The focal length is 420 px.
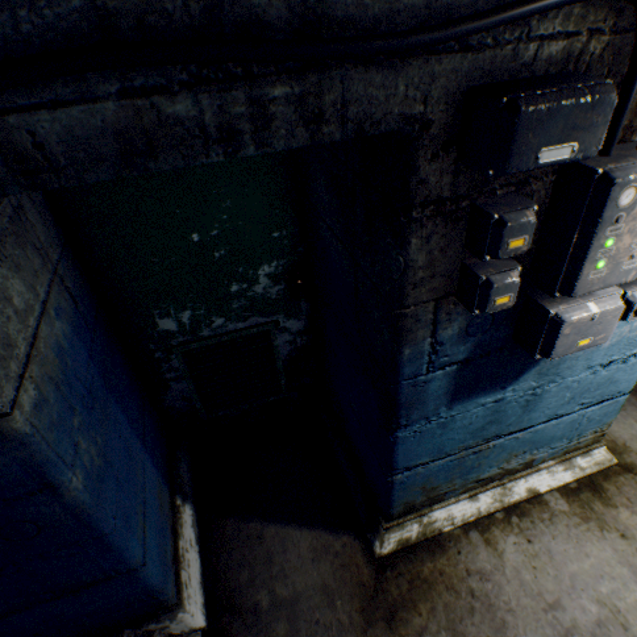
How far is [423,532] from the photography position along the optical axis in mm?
2232

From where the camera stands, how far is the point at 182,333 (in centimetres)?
237

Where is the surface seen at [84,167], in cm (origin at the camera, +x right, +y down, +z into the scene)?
(-45, -29, 84)

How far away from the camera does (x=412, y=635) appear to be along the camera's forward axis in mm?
1925

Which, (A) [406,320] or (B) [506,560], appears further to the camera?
(B) [506,560]

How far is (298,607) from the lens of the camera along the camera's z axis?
6.77ft

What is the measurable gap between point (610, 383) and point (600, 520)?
834 millimetres

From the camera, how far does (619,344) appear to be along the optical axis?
73.0 inches

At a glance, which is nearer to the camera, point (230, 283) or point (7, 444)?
point (7, 444)

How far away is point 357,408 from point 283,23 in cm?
171

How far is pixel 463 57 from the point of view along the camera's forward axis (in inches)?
36.4

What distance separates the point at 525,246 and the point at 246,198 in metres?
1.33

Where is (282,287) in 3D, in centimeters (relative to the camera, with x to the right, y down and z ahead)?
(-20, -17, 239)

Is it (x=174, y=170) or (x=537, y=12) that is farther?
(x=174, y=170)

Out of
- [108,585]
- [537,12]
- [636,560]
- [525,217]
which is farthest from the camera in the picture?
[636,560]

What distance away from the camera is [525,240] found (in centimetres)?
113

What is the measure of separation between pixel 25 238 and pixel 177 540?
5.40 feet

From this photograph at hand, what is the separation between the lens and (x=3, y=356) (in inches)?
45.3

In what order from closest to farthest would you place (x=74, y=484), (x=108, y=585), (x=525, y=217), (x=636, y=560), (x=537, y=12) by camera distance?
(x=537, y=12)
(x=525, y=217)
(x=74, y=484)
(x=108, y=585)
(x=636, y=560)

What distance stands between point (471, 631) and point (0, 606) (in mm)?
1990

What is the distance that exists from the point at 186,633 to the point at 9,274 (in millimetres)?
1817

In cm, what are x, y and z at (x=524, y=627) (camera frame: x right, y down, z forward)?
(98, 147, 191)

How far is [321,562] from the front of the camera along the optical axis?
7.28 feet
